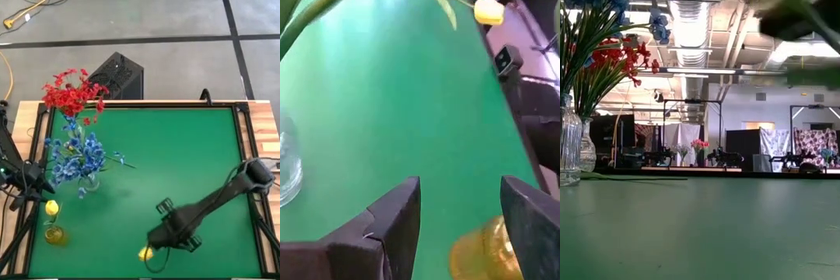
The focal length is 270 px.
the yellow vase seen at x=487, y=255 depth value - 9.1 in
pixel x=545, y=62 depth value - 98.8 in
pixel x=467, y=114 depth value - 16.5 in
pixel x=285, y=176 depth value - 9.0 in
